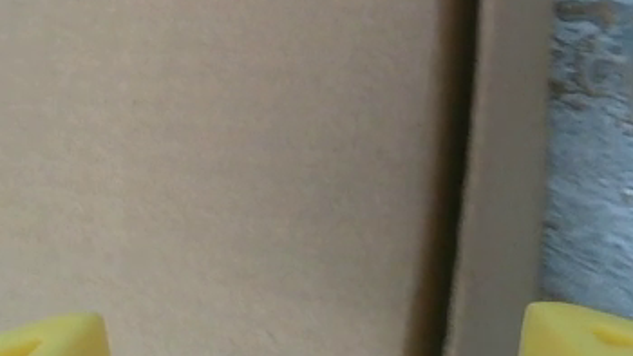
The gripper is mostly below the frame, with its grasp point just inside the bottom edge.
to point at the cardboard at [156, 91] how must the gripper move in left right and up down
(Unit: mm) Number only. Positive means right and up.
-34, +2

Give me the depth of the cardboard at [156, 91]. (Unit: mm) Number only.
157

